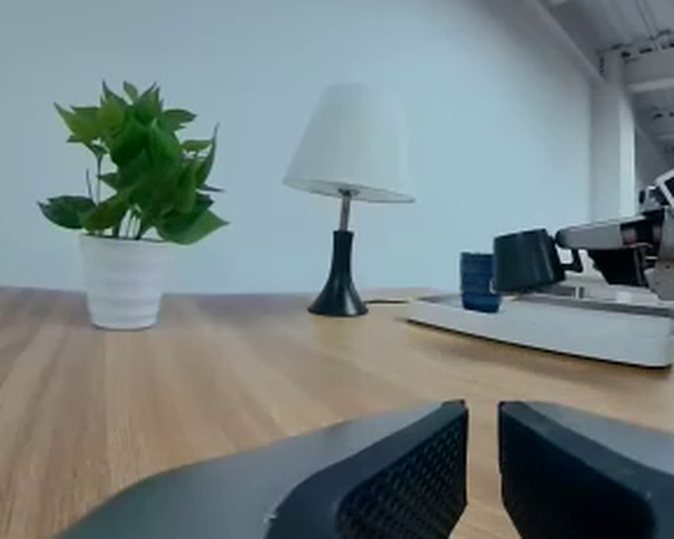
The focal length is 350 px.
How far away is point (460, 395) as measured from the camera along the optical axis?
27.0cm

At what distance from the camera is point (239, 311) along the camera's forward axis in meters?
0.564

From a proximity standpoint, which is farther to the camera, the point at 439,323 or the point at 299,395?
the point at 439,323

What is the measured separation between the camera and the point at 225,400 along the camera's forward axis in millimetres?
265

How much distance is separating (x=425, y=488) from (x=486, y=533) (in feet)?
0.255

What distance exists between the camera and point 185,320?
1.575 ft

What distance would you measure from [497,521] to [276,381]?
21.1 cm

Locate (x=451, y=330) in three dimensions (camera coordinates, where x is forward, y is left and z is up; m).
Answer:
(0.473, -0.153, -0.088)

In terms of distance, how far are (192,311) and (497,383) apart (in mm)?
429

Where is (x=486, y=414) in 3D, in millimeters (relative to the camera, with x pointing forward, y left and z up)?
(234, -100, -108)

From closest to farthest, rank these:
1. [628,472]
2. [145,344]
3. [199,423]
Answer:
1. [628,472]
2. [199,423]
3. [145,344]

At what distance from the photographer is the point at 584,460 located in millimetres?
59

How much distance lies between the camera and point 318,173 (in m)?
0.504

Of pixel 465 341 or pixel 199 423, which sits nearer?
pixel 199 423

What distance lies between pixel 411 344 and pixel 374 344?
1.75 inches

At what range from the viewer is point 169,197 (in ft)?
1.390

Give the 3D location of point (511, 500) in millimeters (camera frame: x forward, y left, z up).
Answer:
(93, -48, -74)

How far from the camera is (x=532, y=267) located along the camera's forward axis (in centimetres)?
33.4

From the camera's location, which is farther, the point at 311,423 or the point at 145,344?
the point at 145,344

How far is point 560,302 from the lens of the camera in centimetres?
52.6

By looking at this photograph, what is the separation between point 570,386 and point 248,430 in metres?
0.256

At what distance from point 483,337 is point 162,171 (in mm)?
431

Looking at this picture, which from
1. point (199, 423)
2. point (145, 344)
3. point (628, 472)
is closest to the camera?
point (628, 472)
